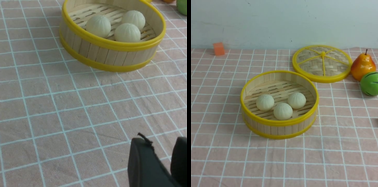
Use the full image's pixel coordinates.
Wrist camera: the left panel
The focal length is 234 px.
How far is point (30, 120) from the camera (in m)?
0.38
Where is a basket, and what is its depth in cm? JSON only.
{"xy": [110, 54], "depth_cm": 45.1}
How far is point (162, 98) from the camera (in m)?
0.46
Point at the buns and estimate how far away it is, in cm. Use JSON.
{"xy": [98, 25], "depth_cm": 47.1}
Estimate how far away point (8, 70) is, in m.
0.44
